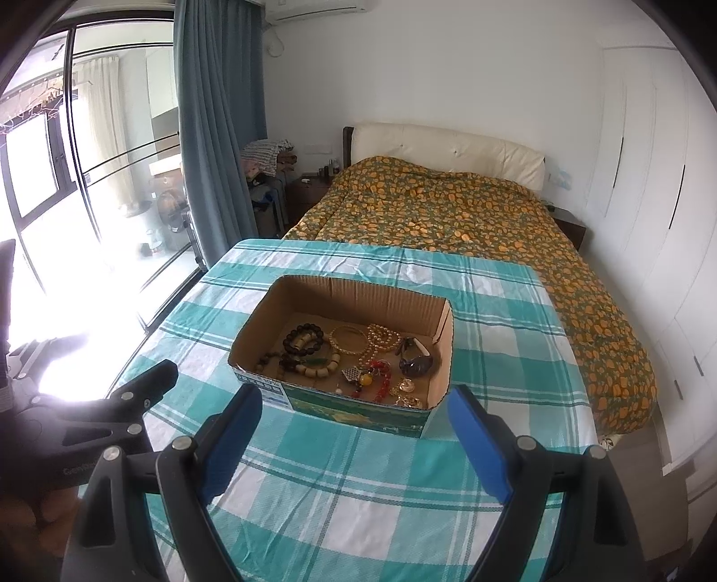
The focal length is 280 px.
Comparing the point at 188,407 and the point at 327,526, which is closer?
the point at 327,526

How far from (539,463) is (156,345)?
61.8cm

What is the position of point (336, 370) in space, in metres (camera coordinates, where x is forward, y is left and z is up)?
(0.420, 0.025, -0.094)

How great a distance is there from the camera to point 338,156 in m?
2.192

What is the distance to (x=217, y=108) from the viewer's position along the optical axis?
1.265m

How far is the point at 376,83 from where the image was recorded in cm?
168.1

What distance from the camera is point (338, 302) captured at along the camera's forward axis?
0.475 meters

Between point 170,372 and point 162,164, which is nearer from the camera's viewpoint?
point 170,372

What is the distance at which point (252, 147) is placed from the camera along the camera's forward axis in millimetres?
2001

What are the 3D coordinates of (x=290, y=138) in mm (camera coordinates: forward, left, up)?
(2152, 579, 1590)

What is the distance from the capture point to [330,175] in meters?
2.321

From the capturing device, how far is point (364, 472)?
0.304 metres

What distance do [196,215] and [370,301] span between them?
63.80 inches

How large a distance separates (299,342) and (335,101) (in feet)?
7.575

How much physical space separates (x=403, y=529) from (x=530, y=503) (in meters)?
0.279

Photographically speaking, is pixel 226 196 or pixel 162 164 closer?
pixel 226 196

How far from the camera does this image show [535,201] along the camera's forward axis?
1712 mm

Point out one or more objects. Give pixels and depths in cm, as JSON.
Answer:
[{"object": "teal-and-white checked cloth", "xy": [493, 323], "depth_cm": 49.1}, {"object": "orange-patterned cover", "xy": [448, 215], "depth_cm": 157.5}, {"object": "open cardboard box", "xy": [260, 323], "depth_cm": 42.8}]
